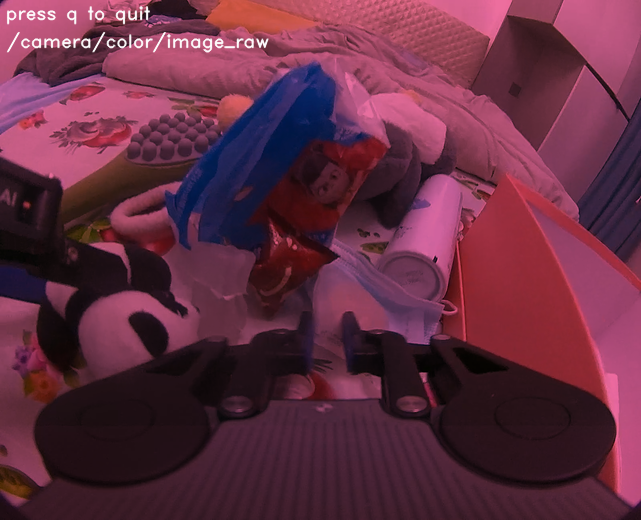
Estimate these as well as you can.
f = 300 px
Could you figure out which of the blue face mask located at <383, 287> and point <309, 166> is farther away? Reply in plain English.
Probably the blue face mask located at <383, 287>.

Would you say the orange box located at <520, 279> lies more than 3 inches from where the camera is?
Yes

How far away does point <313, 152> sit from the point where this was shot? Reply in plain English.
It's roughly 6.6 inches from the lens.

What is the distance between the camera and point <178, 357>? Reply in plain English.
3.1 inches from the camera.

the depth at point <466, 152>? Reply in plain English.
Approximately 20.3 inches.

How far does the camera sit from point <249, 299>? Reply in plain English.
Somewhere near 7.7 inches.

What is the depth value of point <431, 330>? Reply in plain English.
It's roughly 8.3 inches from the lens.

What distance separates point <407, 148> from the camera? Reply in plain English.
That's 11.1 inches.

